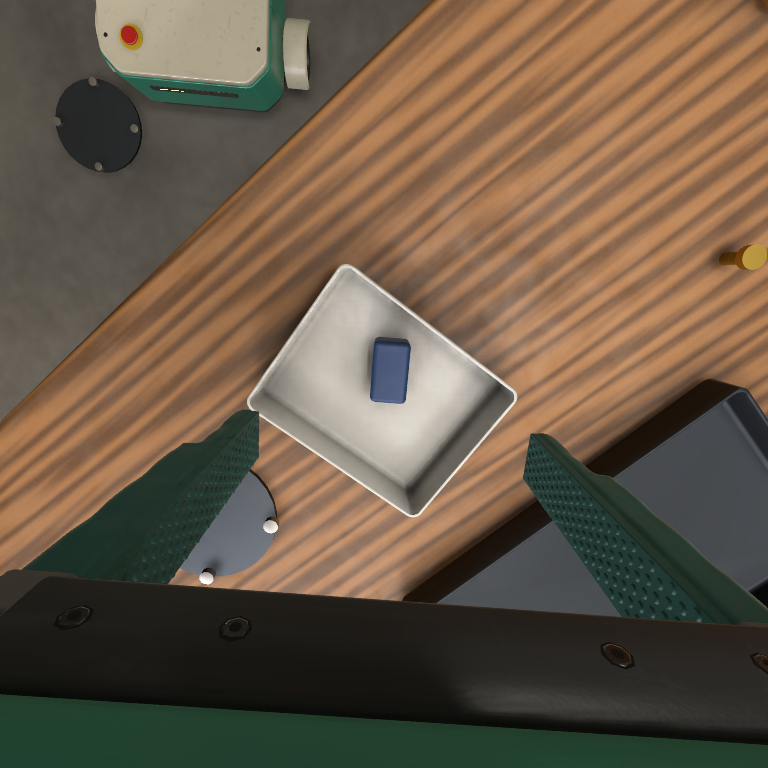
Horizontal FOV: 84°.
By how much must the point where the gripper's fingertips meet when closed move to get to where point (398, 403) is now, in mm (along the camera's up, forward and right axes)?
(11, 204, 9)

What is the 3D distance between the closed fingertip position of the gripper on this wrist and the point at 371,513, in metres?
0.30

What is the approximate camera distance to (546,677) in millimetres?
61

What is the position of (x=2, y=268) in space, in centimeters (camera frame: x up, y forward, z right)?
(32.6, 120.6, -107.7)

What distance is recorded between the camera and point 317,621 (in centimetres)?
6.7

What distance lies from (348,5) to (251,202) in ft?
3.32

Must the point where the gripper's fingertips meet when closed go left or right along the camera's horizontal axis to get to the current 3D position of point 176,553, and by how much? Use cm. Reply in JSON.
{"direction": "left", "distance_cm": 6.5}

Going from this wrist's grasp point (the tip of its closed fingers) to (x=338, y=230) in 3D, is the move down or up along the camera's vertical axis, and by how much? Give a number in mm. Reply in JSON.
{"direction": "up", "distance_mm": 176}

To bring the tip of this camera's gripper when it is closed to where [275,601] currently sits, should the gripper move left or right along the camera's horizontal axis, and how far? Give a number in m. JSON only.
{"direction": "left", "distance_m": 0.023}

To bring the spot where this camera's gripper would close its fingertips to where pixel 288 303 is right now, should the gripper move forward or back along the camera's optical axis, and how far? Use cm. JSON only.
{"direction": "forward", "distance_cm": 21.8}

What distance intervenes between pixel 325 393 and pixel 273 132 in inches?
38.85

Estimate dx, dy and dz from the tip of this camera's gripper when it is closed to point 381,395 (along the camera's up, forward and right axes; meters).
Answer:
(0.019, 0.200, -0.007)

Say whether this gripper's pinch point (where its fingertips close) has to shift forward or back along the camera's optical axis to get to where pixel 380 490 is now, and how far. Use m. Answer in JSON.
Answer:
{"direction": "forward", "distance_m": 0.215}

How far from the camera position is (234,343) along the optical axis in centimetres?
43.3

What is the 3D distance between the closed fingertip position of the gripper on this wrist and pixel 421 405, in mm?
243

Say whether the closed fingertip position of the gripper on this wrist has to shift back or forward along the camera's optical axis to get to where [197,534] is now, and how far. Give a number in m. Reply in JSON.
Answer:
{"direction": "back", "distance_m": 0.068}

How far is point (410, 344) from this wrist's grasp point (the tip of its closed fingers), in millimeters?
236

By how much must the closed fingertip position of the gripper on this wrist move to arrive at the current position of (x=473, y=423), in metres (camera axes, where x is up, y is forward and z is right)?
(-0.011, 0.232, 0.087)

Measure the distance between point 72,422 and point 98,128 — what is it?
3.464 feet

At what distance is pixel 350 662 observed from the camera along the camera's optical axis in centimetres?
6.0
